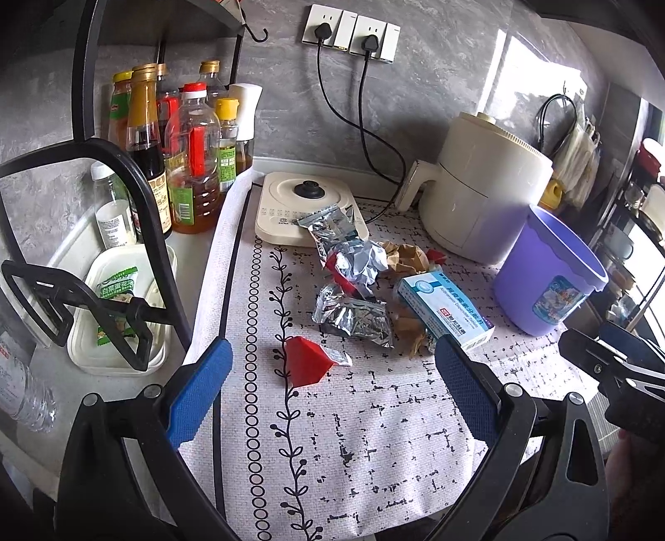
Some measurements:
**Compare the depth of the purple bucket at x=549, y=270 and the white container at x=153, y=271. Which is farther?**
purple bucket

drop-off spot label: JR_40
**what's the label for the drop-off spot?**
the drop-off spot is labelled JR_40.

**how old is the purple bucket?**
i can't tell its age from a photo.

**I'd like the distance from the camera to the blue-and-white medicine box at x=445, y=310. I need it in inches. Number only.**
9.5

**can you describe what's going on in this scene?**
it's a kitchen counter with a patterned cloth on it, where crumpled foil and red wrappers lie near a blue and white box. a cream appliance with a handle and a purple bucket stand on the right, and bottles of sauce or oil are grouped on the left. two black gripper arms with blue pads reach in from the bottom.

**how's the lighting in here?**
fairly bright, with glare on the back wall

